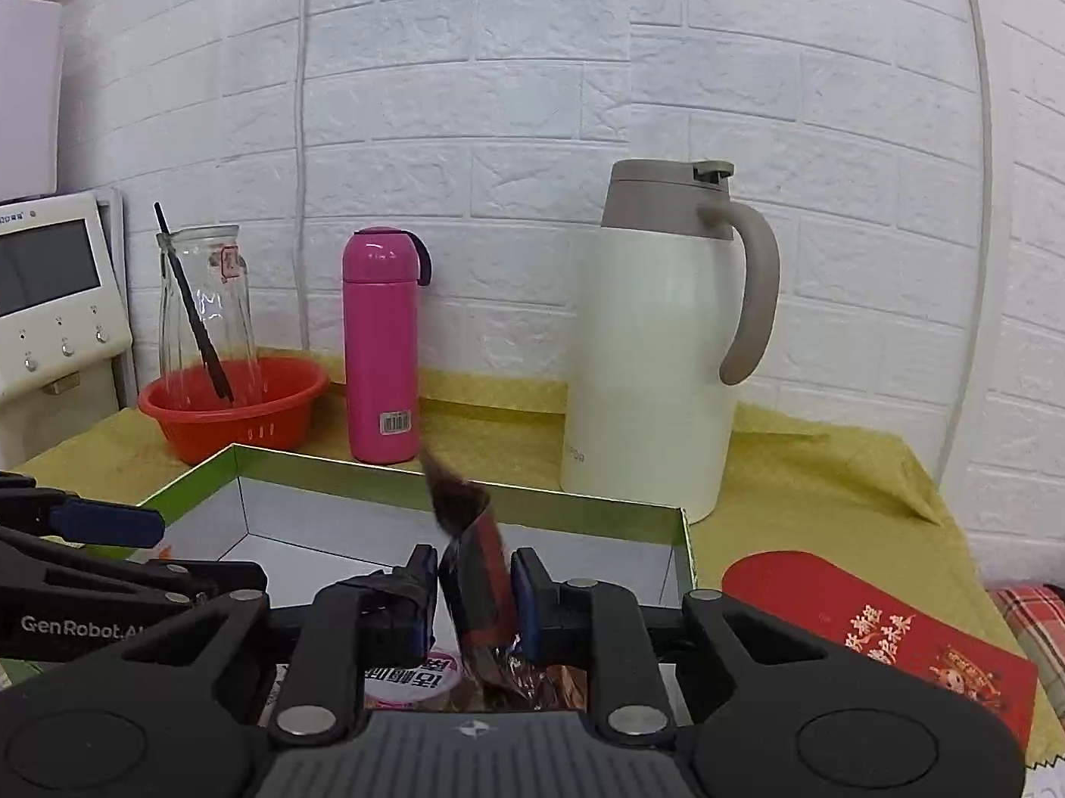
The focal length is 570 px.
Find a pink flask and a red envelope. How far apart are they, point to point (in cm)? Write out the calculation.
Pink flask: at (387, 262), depth ≈ 43.9 cm
Red envelope: at (795, 587), depth ≈ 31.2 cm
Offset across the image ≈ 36.4 cm
Depth offset = 43.9 - 31.2 = 12.7 cm
Distance = √(offset across the image² + depth offset²) = √(36.4² + 12.7²) = 38.6 cm
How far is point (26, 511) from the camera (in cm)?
16.7
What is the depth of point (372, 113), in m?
0.48
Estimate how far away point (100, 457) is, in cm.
46.7
